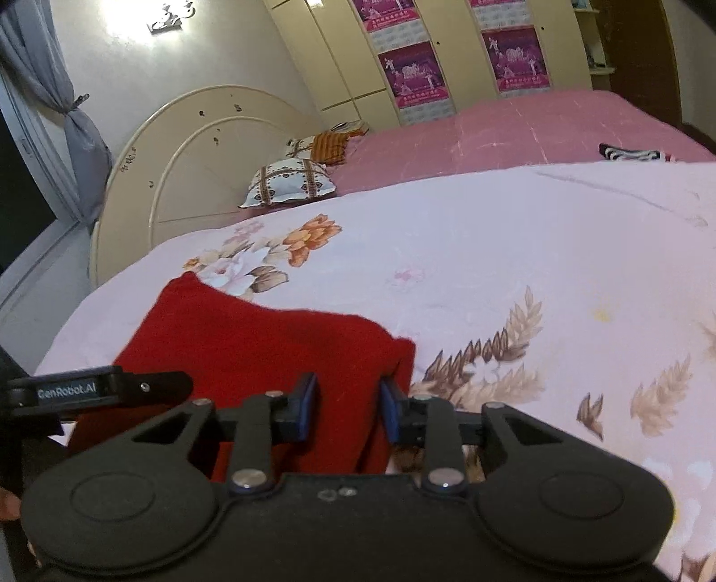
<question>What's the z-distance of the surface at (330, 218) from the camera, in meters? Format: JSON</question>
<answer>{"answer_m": 0.368}</answer>
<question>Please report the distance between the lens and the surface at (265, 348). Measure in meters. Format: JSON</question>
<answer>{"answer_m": 0.168}</answer>
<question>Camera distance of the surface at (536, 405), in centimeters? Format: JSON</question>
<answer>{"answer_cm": 13.9}</answer>
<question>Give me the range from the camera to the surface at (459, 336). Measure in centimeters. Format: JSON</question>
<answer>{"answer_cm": 19.0}</answer>
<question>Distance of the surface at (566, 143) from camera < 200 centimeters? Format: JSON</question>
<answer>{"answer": true}</answer>
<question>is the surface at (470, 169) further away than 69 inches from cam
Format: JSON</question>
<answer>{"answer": false}</answer>
